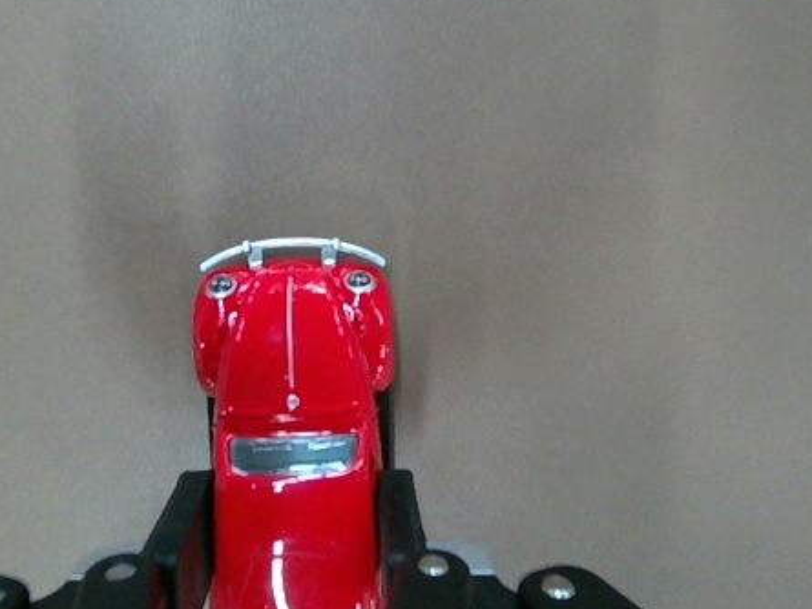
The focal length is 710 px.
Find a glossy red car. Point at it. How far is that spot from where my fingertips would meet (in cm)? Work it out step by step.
Where the fingertips would meet: pixel (297, 510), depth ≈ 16.4 cm
Glossy red car: pixel (292, 330), depth ≈ 13.8 cm
Ahead = object depth − fingertip depth = 13.8 − 16.4 = -2.6 cm
Right of the fingertips ≈ 0.1 cm
Down from the fingertips ≈ -4.5 cm
Straight-line distance = √(ahead² + right² + down²) = √((-2.6)² + 0.1² + (-4.5)²) = 5.2 cm
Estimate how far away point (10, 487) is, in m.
0.17
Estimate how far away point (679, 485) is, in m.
0.18
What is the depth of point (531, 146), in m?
0.17
